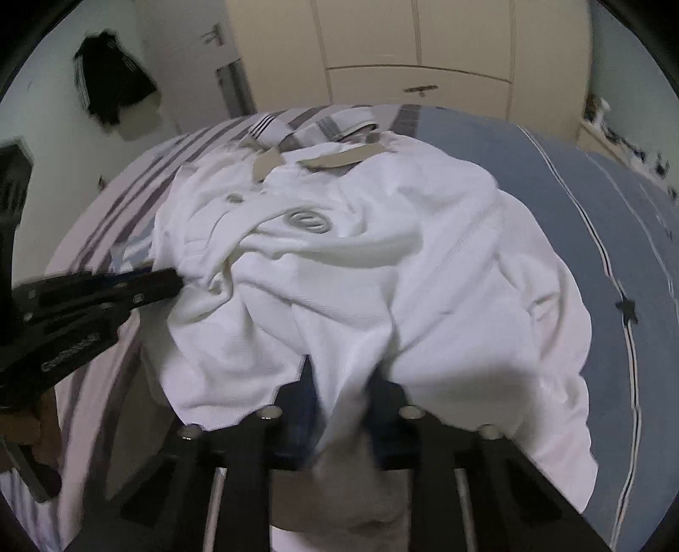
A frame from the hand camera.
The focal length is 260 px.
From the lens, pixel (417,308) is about 137 millimetres away.
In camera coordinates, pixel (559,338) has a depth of 115 millimetres.
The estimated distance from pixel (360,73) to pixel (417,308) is 1103 millimetres.
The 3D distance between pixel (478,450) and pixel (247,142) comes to 407 millimetres.
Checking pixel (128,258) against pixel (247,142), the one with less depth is pixel (128,258).
